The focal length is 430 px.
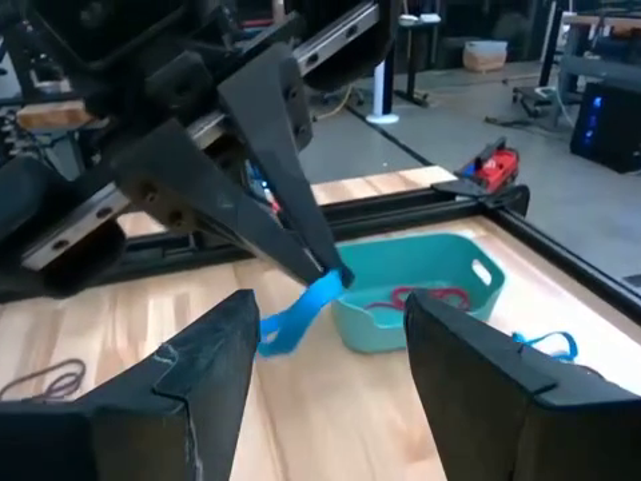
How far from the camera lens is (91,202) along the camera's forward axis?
157 mm

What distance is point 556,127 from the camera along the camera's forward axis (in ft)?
12.14

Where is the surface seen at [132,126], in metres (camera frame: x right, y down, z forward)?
(-0.065, -0.040, 0.148)

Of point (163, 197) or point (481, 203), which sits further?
point (481, 203)

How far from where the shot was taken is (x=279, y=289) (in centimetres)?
48.2

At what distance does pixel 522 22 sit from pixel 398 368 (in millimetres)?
5549

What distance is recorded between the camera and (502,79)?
4.79m

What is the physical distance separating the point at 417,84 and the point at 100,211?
16.811 ft

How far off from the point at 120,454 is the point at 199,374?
1.02 inches

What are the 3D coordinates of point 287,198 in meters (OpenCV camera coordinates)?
(-0.011, -0.014, 0.143)

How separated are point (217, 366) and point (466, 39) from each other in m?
5.57

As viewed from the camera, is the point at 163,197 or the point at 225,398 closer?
the point at 225,398

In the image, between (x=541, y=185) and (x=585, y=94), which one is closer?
(x=541, y=185)

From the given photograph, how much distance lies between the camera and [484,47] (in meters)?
4.86

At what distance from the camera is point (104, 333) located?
425mm

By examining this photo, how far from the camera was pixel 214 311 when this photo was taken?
9.0 cm

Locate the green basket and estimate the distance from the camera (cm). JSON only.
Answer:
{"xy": [374, 329], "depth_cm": 37.4}

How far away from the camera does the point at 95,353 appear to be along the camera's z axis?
401 mm
